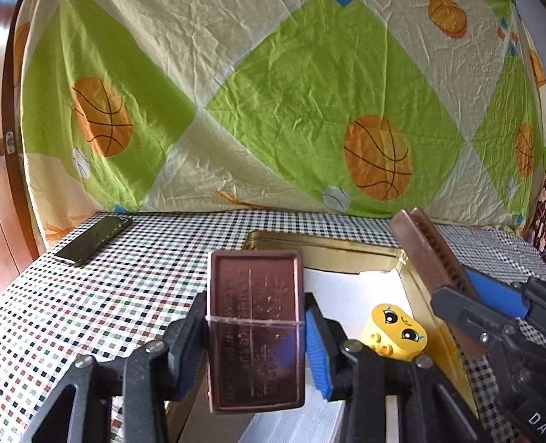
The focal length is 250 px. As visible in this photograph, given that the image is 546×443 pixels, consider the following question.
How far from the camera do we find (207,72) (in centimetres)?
33.5

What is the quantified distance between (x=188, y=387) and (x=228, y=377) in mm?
21

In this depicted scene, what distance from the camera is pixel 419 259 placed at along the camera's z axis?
117mm

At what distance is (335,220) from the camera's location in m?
0.469

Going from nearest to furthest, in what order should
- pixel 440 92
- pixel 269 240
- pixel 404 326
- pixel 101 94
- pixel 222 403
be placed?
pixel 222 403 < pixel 404 326 < pixel 269 240 < pixel 101 94 < pixel 440 92

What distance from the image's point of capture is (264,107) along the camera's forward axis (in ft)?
1.211

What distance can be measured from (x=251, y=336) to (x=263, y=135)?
358 mm

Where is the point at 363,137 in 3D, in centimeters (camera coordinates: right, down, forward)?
(15.9, -14.8, 39.5)

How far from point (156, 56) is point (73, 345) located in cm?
43.5

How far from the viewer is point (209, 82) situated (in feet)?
1.133

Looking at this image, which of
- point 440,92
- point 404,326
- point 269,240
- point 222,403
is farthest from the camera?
point 440,92

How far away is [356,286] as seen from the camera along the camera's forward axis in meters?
0.276

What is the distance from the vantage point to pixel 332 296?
0.258 metres

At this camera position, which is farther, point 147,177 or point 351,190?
point 351,190

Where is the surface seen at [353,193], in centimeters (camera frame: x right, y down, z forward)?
(15.3, -5.4, 44.8)

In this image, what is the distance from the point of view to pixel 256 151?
413 mm

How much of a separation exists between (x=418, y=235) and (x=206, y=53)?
388 mm

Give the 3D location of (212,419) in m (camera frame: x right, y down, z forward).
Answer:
(-0.038, 0.132, 0.122)

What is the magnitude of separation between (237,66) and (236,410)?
0.414 meters

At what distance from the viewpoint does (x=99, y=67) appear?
0.294 m

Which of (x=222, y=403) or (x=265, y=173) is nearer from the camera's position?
(x=222, y=403)

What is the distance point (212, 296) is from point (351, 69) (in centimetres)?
41.2

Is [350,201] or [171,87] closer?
[171,87]
